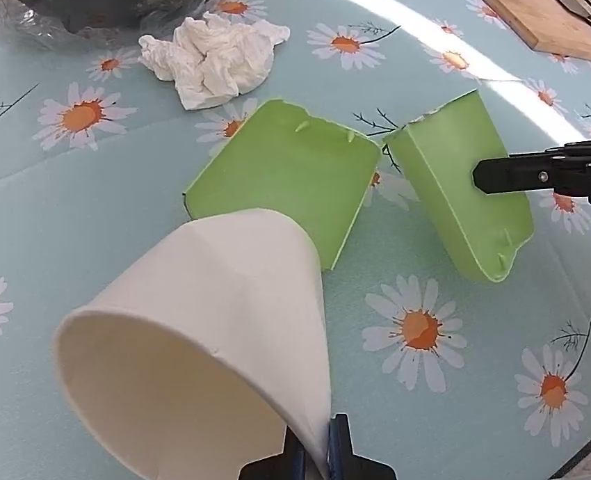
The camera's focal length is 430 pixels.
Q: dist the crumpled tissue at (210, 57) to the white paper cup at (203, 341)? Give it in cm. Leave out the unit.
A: 20
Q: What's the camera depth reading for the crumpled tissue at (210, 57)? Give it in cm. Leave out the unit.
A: 24
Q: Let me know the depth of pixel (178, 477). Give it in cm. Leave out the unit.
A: 13
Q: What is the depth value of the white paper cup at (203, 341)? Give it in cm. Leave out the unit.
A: 9
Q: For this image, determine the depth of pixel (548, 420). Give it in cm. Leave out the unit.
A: 20
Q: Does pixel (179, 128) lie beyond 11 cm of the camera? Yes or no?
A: Yes
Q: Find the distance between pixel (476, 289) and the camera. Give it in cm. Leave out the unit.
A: 23
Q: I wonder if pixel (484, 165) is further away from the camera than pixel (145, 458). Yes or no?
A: Yes
